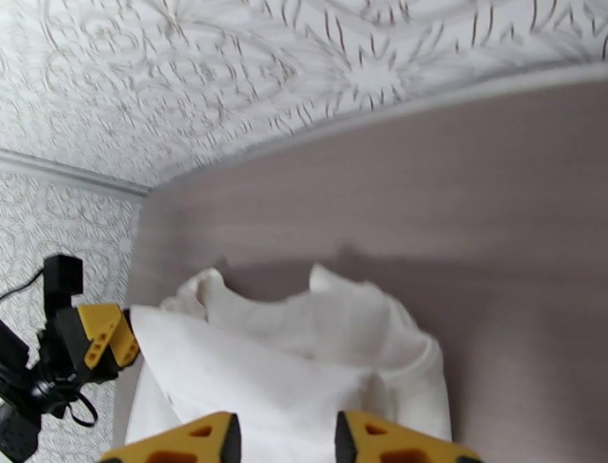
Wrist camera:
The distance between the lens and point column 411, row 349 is 13 centimeters.
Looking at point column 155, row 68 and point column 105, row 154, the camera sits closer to point column 155, row 68.
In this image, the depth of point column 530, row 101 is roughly 12 centimeters.
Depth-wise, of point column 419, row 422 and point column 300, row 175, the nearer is point column 419, row 422.
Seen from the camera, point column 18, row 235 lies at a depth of 54 centimeters.
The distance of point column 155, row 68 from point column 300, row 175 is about 12 centimeters.
